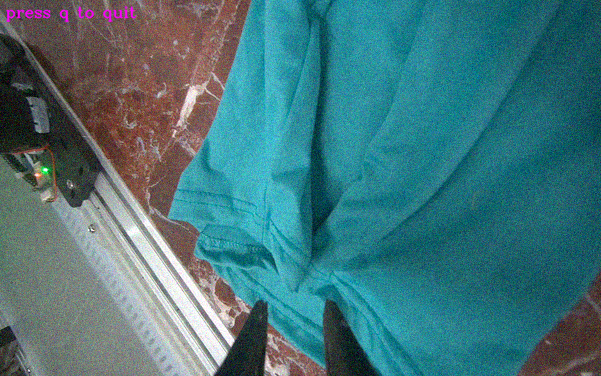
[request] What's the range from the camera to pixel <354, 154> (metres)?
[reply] 0.122
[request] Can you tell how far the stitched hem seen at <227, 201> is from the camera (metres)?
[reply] 0.154
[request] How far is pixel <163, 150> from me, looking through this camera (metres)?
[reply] 0.186
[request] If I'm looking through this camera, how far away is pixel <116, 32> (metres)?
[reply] 0.184
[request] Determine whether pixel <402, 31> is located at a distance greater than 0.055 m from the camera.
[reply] Yes
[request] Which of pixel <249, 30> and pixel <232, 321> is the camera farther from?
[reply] pixel <232, 321>
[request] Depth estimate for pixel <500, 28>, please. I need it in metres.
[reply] 0.090
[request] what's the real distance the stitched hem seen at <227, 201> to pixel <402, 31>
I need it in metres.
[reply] 0.140
